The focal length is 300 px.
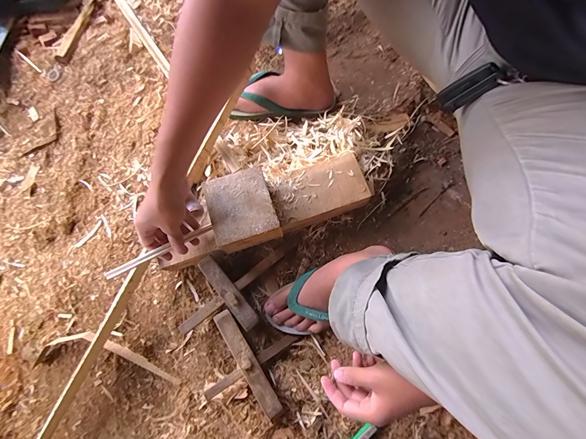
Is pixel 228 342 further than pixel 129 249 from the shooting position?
No

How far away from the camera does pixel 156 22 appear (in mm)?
733

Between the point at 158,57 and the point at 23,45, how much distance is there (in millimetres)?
342

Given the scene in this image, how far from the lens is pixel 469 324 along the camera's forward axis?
0.19 metres

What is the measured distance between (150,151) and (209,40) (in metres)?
0.38

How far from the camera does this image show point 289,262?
0.58m

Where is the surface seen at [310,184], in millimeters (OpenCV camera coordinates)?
(33, -66, 557)

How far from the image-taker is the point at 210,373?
542 millimetres

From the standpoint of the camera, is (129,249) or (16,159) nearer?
(129,249)

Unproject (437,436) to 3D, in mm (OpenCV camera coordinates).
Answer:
(242, 366, 503)

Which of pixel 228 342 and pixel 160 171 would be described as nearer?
pixel 160 171

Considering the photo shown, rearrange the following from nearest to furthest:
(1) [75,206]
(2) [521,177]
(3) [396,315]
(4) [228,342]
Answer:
(2) [521,177], (3) [396,315], (4) [228,342], (1) [75,206]

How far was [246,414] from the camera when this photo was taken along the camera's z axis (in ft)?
1.64

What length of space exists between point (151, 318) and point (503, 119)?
2.029 ft

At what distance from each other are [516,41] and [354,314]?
32.7 centimetres

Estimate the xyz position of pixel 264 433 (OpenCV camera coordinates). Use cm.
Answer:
(-4.7, 35.7, 49.7)

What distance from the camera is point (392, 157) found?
594 millimetres

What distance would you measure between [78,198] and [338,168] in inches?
21.56

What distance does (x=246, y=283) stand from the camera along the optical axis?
0.55m

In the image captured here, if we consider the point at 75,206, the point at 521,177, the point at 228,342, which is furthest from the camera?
the point at 75,206

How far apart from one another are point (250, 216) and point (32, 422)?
548mm

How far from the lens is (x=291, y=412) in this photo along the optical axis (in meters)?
0.51

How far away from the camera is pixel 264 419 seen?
19.82 inches
